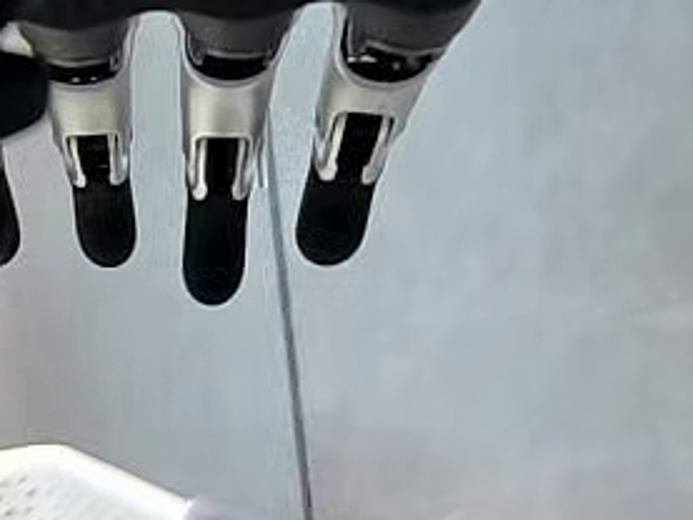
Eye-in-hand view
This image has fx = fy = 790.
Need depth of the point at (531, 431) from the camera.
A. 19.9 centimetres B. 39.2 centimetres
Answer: B.
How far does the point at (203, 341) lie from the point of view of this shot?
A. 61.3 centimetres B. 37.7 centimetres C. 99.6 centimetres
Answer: A.
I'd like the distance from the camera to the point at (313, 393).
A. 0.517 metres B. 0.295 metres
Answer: A.
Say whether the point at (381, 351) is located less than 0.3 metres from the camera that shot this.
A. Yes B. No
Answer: B.
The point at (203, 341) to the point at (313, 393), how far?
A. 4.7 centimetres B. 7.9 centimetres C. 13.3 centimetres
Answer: C.
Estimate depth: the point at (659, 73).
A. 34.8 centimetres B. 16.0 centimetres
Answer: A.
